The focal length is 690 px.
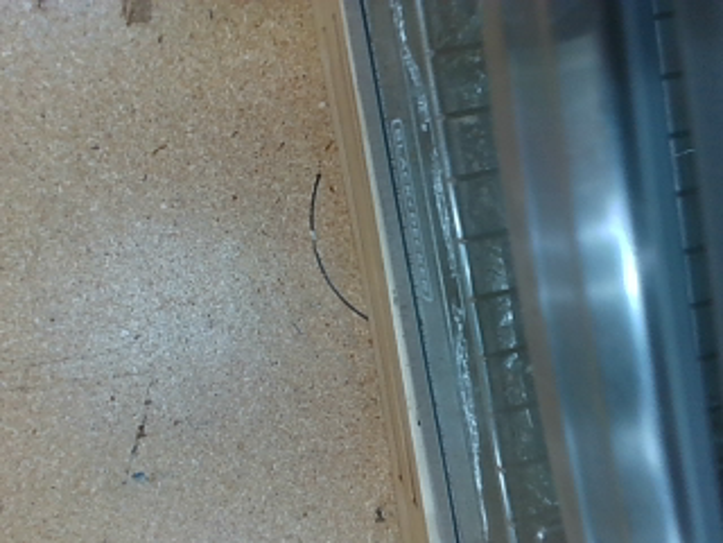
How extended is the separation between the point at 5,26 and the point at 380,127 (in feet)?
0.56

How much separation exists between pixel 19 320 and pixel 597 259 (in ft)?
0.95

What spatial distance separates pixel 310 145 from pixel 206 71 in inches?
2.20

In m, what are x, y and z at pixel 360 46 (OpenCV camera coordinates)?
(-0.004, -0.079, 0.247)

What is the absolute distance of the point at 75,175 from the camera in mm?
303

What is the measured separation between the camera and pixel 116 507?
0.33 m

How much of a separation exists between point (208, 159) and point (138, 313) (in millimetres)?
77

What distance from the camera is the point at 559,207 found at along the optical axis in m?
0.08

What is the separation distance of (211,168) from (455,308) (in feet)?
0.46

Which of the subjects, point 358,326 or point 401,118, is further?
point 358,326

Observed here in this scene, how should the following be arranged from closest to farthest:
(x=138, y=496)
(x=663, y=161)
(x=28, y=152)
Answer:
1. (x=663, y=161)
2. (x=28, y=152)
3. (x=138, y=496)

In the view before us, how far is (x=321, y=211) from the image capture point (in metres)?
0.33

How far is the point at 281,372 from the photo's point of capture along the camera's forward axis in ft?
1.09

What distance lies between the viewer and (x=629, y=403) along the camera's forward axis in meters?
0.08

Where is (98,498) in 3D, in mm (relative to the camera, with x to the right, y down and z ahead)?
(-127, 107, 324)

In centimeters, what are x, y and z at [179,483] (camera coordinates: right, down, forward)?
(-9.1, 10.2, 33.0)

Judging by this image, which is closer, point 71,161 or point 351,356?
point 71,161

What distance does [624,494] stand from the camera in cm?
8.5

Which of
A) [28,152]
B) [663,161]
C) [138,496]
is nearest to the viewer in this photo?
[663,161]

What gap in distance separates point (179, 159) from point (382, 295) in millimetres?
113

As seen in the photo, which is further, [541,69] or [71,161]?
[71,161]

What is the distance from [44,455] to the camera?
0.32 m

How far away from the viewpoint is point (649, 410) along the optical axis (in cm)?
8.2
